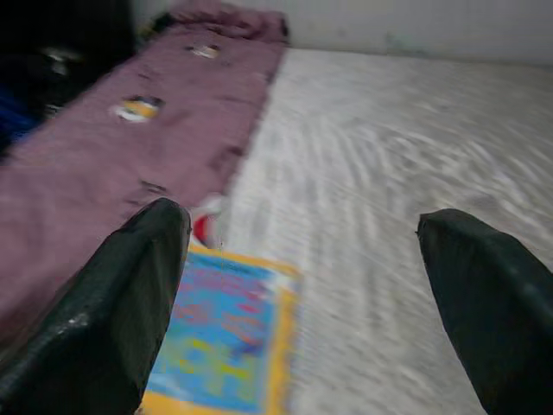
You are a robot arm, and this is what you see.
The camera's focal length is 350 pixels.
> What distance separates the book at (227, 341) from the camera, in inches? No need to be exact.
~13in
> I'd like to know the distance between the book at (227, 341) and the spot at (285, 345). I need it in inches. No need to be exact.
~2in
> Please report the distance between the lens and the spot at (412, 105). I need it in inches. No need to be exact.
~35in
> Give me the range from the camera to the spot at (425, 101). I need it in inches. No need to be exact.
~36in
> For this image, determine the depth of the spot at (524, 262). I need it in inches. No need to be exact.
~3in
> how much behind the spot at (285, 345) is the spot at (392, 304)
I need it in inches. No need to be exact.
~2in
